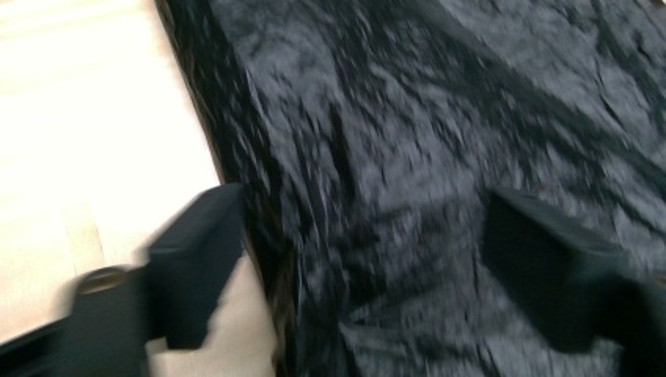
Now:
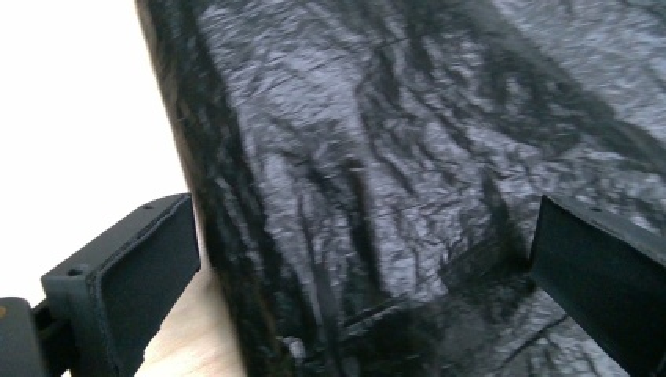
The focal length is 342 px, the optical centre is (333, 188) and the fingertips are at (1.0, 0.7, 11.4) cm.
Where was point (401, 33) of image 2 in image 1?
[366, 21]
